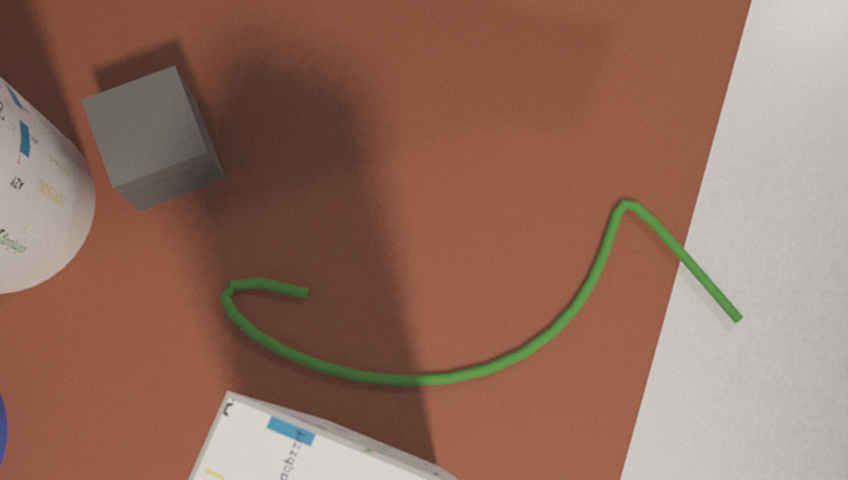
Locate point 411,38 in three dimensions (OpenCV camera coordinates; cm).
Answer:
(-0.4, -7.2, 33.8)

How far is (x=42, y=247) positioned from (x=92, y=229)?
2.8 cm

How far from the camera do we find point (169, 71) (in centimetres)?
30.0

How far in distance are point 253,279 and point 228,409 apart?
0.187m

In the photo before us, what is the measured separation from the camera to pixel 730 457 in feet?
1.017

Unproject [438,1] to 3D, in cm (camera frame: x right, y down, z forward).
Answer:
(0.5, -8.6, 34.1)

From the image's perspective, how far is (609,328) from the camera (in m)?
0.318

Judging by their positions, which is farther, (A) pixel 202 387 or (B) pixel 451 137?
(B) pixel 451 137

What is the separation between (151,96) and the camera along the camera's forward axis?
29.8cm

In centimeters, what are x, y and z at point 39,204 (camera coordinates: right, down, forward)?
(-11.3, -1.0, 27.8)

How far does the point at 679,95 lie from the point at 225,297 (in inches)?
6.83

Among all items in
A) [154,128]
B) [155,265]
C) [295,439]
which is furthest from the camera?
[155,265]

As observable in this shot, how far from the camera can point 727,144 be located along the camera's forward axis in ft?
1.091

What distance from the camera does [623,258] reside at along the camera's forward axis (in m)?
0.323

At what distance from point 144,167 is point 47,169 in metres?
0.028

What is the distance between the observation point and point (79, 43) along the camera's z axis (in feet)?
1.098

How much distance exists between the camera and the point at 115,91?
29.8 centimetres

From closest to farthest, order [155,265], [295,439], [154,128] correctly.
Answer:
[295,439], [154,128], [155,265]

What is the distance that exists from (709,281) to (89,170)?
214 millimetres

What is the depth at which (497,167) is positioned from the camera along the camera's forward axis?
0.328m

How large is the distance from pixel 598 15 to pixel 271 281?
15.1cm

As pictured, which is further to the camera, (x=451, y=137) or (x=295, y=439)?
(x=451, y=137)
